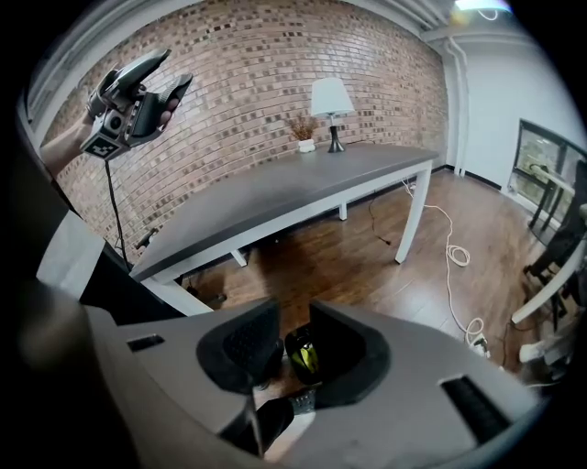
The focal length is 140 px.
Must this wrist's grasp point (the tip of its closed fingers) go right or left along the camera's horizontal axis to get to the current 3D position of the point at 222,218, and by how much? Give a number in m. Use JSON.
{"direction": "left", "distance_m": 0.158}

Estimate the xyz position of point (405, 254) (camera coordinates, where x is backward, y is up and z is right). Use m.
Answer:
(-0.799, -0.151, 0.779)

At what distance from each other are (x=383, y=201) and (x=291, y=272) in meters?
1.388

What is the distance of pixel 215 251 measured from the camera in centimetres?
28.0

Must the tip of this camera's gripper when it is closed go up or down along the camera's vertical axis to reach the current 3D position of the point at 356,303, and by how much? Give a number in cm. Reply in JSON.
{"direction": "down", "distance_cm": 38.2}

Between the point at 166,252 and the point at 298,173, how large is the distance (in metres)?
0.433

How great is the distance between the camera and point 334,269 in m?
0.974

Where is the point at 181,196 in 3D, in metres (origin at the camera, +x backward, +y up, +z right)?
(-0.907, 0.290, -0.906)

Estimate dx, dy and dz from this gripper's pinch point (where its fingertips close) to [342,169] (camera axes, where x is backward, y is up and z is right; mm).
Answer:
(-260, 235, 148)

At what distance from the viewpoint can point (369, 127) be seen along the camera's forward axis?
108.4 cm

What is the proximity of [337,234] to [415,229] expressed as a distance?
664 millimetres

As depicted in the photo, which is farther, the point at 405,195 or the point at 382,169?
the point at 405,195

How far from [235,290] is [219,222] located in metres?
0.931

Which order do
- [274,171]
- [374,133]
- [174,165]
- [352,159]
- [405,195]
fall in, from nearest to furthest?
[352,159], [274,171], [174,165], [374,133], [405,195]

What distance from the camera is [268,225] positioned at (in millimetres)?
296

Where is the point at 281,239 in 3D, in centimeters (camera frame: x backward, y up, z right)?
(-138.1, -7.1, -13.0)

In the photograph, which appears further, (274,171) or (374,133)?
(374,133)

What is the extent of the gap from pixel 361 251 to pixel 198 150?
1.466 meters

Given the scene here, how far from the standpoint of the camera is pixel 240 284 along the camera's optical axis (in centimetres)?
105.5

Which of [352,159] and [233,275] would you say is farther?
[233,275]

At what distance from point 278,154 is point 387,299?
4.225 ft

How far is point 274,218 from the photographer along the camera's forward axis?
282 mm

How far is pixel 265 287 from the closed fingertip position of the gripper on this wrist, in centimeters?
97.6

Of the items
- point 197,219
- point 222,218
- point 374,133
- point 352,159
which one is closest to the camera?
point 222,218

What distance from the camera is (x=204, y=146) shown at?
79.7cm

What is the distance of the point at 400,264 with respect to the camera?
845mm

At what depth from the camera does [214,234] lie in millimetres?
247
